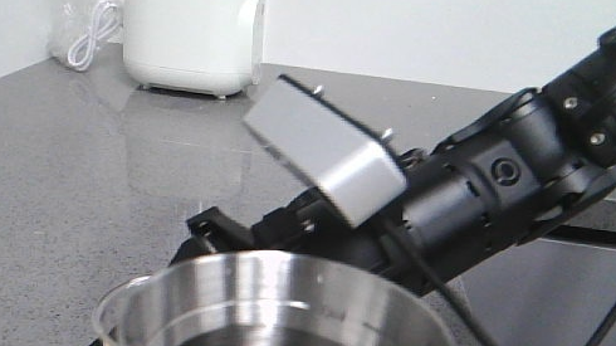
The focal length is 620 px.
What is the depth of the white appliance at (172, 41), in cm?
92.3
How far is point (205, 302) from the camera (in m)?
0.097
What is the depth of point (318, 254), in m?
0.257
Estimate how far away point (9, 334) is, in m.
0.383
